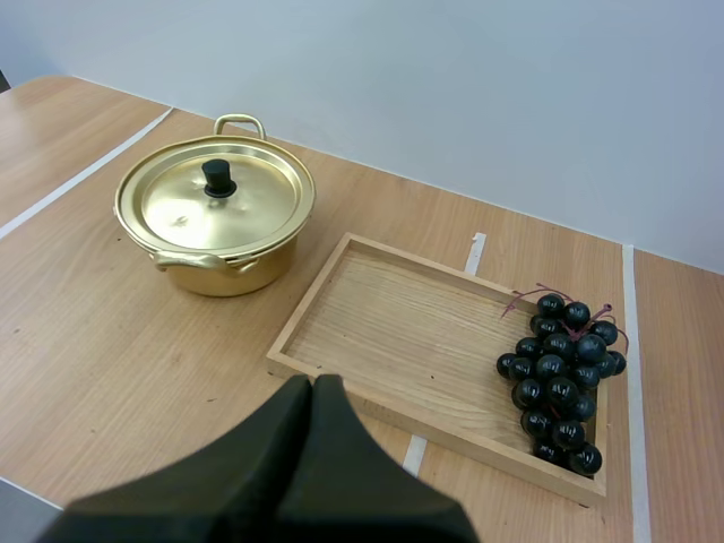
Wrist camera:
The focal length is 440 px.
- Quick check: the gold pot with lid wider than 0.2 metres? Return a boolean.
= false
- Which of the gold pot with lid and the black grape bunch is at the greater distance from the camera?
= gold pot with lid
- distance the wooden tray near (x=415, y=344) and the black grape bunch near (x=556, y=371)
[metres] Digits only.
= 0.115
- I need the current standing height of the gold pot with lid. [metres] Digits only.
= 0.100
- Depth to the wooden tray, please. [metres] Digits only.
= 0.381
